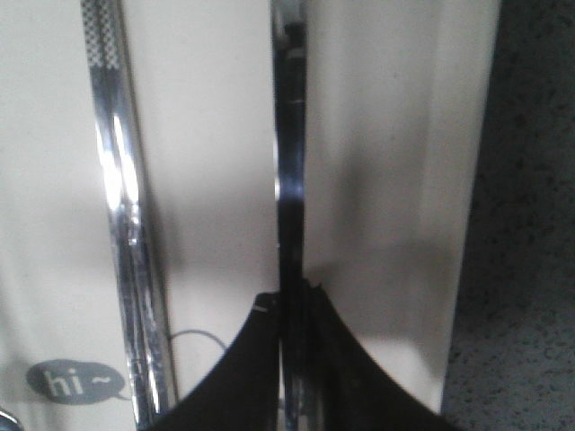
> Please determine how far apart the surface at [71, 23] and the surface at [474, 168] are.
approx 0.109 meters
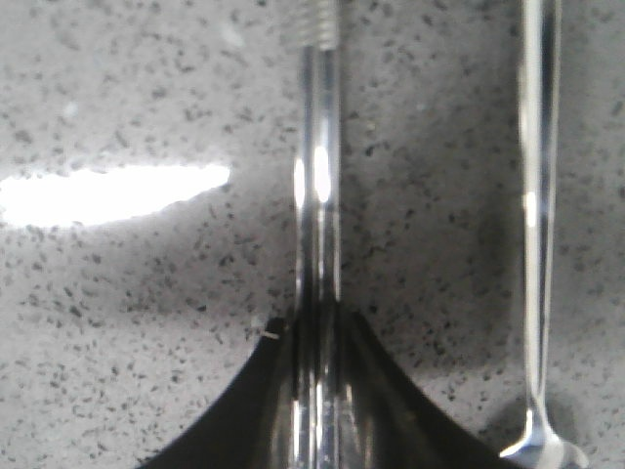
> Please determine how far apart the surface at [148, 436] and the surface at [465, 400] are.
approx 0.088 meters
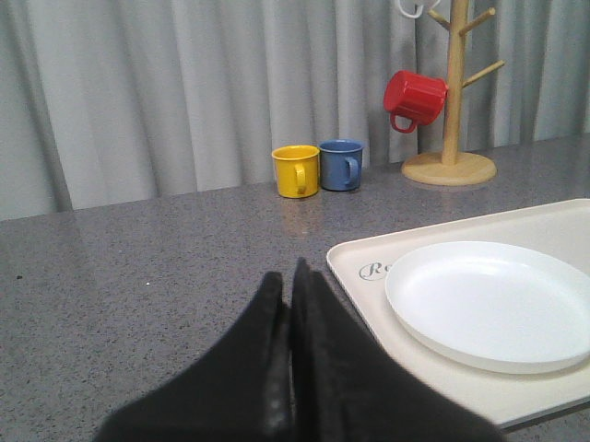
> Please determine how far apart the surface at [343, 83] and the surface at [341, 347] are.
approx 0.738 meters
